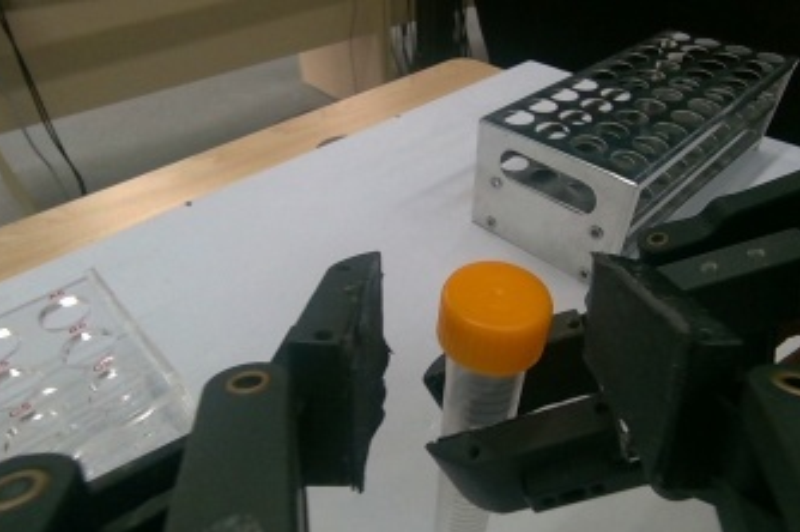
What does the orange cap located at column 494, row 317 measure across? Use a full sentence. The breadth of the orange cap located at column 494, row 317 is about 1.9 cm.
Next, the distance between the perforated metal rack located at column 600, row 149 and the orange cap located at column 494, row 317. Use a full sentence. Measured in 3D, the distance from the perforated metal rack located at column 600, row 149 to the orange cap located at column 494, row 317 is 22.0 cm.
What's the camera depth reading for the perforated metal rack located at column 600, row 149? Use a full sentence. The estimated depth of the perforated metal rack located at column 600, row 149 from the camera is 27.9 cm.
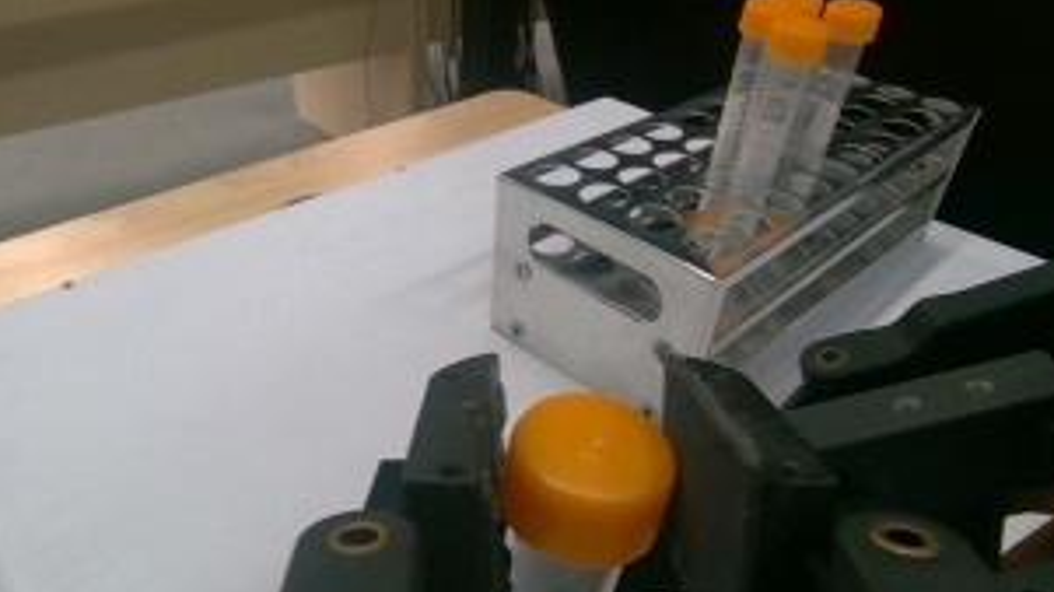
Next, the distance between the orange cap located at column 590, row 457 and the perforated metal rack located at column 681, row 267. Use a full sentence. Measured in 3D, the distance from the orange cap located at column 590, row 457 to the perforated metal rack located at column 681, row 267 is 16.9 cm.
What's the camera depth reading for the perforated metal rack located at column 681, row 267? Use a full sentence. The estimated depth of the perforated metal rack located at column 681, row 267 from the camera is 25.4 cm.
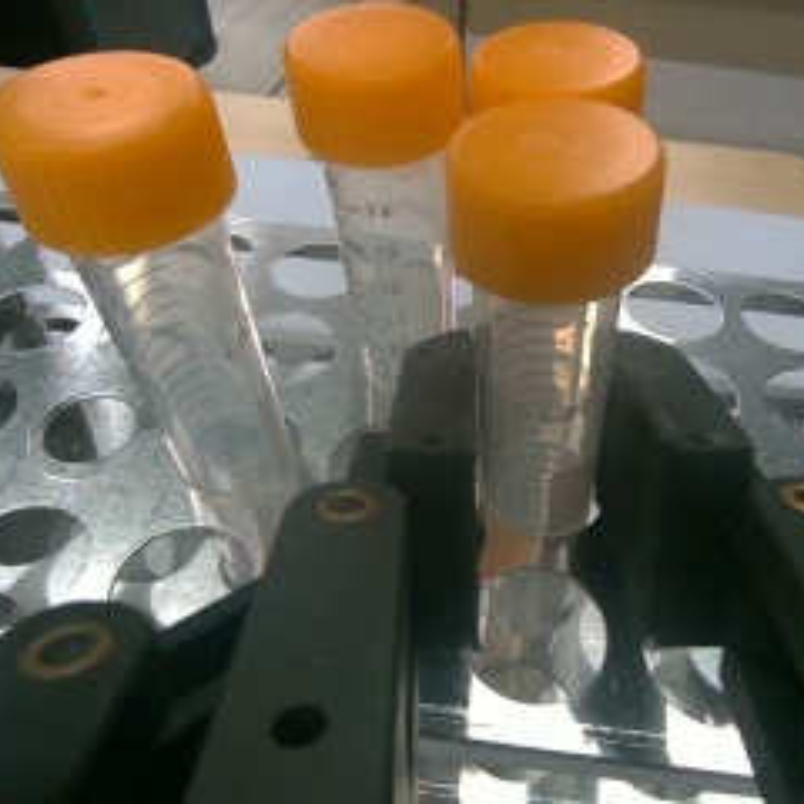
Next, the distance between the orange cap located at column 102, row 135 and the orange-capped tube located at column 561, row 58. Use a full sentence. Measured in 3D, the distance from the orange cap located at column 102, row 135 to the orange-capped tube located at column 561, row 58 is 5.1 cm.
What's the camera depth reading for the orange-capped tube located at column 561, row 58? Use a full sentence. The estimated depth of the orange-capped tube located at column 561, row 58 from the camera is 8.5 cm.
